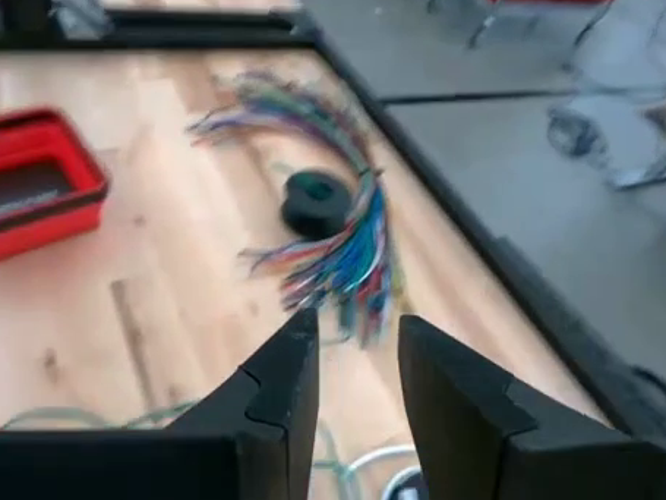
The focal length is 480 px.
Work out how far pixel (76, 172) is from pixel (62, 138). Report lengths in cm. It comes to 3.3 cm.
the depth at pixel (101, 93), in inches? Estimated at 20.0 in.
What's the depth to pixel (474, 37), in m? That's 2.846 m.
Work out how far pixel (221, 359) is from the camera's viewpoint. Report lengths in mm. The camera is 358 mm from pixel (221, 359).
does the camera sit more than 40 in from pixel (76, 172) nope
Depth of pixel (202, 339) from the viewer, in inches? The camera is 14.3 in from pixel (202, 339).
